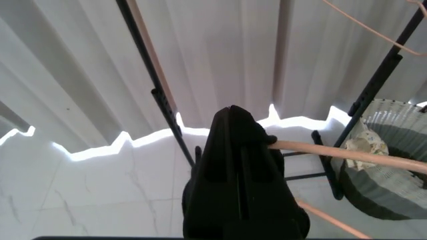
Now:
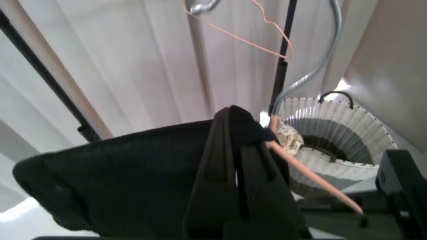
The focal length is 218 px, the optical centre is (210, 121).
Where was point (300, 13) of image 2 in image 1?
out of view
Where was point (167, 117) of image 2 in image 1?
[230, 92]
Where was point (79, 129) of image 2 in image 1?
[152, 91]
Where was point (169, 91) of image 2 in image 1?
[240, 66]
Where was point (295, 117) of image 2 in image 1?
[379, 121]
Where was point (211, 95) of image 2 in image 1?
[283, 78]
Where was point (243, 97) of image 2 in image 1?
[317, 86]
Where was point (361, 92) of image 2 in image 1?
out of view
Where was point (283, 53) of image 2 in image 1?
[401, 43]
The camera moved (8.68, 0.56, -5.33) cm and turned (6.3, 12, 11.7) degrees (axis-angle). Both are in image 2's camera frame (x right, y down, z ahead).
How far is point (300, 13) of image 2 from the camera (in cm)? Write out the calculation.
In image 1: out of view, so can't triangulate
Depth by eye ~ 102.6 cm
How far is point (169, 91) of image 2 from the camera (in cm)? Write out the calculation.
In image 1: (240, 66)
Lens distortion: small
Corrected for the turn = (240, 66) rotated by (-6.3, -12, -11.7) degrees = (185, 91)
Shift in x = 185 - 169 = 16 px
Pixels from centre = 185 - 210 = -25 px
Depth = (focal length * move right - pixels from centre * move ahead) / shift = (218 * 8.68 - (-25) * (-5.33)) / 16 = (1892.24 - 133.25) / 16 = 1758.99 / 16 = 109.9 cm
